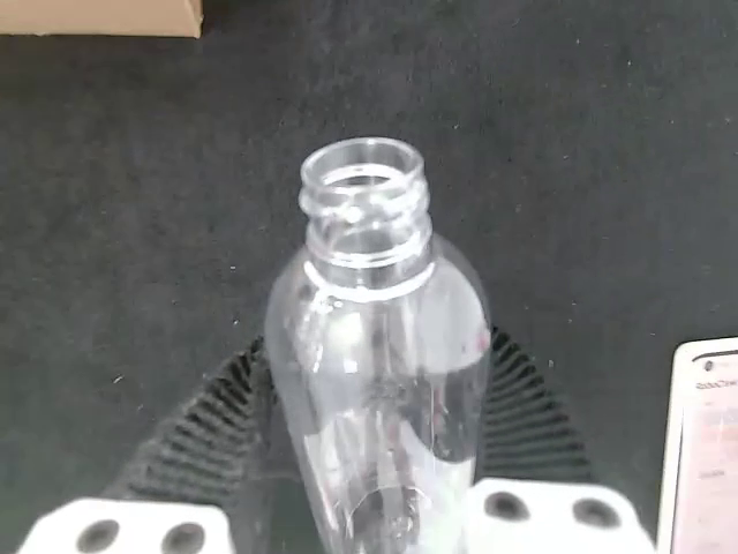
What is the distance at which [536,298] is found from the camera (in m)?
0.23

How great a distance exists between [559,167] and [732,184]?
8.8cm

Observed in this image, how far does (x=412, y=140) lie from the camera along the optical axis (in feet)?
0.70

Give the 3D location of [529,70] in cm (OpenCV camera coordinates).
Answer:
(6.9, -8.3, 21.7)

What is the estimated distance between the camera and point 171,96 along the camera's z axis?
194 mm

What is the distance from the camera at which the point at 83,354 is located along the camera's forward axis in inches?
8.08

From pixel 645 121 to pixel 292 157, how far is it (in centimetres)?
15.4

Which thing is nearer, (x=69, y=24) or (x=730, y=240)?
(x=69, y=24)

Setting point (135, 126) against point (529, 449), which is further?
point (135, 126)

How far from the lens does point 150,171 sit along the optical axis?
197 mm

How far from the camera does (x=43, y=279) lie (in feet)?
0.65

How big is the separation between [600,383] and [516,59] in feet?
0.50

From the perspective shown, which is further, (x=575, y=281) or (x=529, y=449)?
(x=575, y=281)

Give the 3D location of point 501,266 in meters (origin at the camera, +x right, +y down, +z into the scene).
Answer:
(0.061, -0.003, 0.229)

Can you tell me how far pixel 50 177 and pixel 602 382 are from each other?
0.818 ft

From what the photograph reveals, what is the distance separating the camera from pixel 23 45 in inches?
7.16

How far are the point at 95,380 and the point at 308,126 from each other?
0.13m

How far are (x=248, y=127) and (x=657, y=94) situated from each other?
17.5 centimetres

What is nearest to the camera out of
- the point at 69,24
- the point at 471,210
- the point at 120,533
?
the point at 120,533

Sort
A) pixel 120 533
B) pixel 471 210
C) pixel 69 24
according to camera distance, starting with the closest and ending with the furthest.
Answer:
pixel 120 533, pixel 69 24, pixel 471 210

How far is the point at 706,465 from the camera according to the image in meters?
0.27

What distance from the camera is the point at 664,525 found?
0.885 feet

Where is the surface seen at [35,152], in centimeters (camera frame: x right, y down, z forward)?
(-11.6, -4.2, 18.7)
